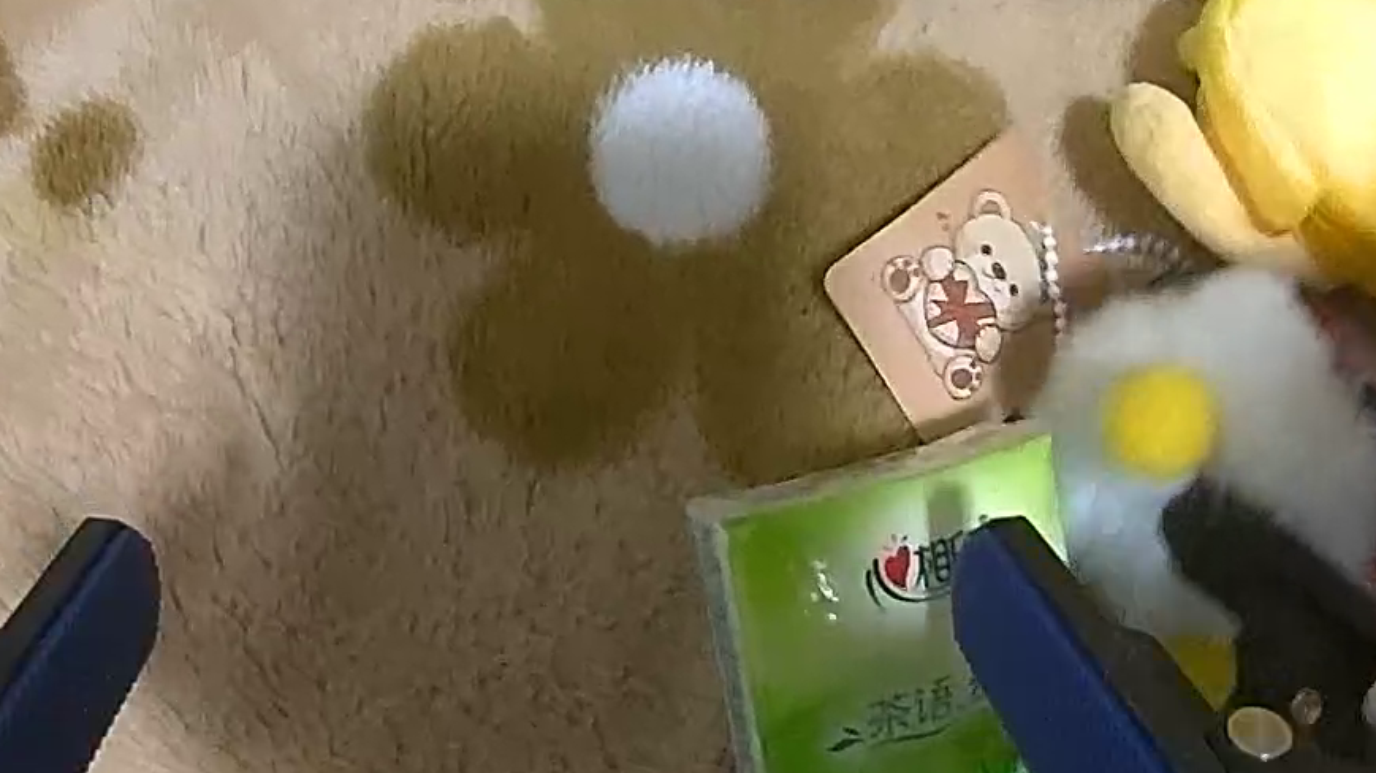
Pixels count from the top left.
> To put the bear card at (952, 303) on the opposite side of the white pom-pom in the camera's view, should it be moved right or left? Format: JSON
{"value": "left"}
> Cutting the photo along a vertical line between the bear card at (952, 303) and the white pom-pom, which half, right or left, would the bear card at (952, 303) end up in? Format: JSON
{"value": "right"}
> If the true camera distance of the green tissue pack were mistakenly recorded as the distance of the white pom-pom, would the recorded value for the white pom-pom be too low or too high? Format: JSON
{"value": "too low"}
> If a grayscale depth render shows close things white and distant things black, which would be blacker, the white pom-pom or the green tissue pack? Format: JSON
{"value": "the white pom-pom"}
